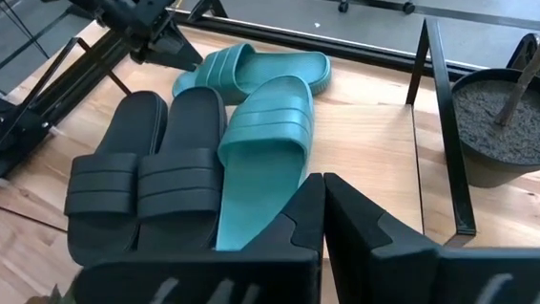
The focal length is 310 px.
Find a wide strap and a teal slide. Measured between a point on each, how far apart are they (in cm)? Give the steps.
Wide strap: pixel (180, 175), depth ≈ 33.3 cm
Teal slide: pixel (267, 140), depth ≈ 33.0 cm
Offset across the image ≈ 10.1 cm
Depth offset = 33.3 − 33.0 = 0.3 cm
Total distance = √(offset across the image² + depth offset²) = √(10.1² + 0.3²) = 10.1 cm
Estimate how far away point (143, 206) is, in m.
0.33
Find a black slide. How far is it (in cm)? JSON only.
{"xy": [102, 188], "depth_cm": 33.9}
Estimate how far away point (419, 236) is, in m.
0.06
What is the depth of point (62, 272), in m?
0.40
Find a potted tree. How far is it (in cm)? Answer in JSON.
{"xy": [520, 123], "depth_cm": 32.1}
